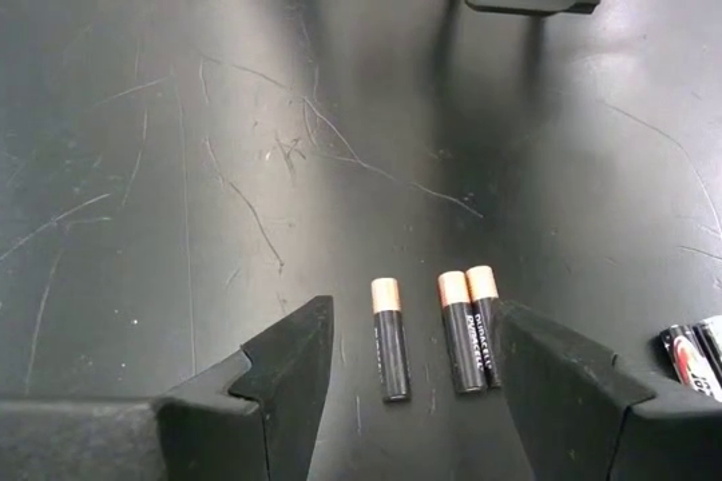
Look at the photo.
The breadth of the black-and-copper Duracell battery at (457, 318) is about 0.012 meters.
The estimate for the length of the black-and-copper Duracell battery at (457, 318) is 0.046 meters.
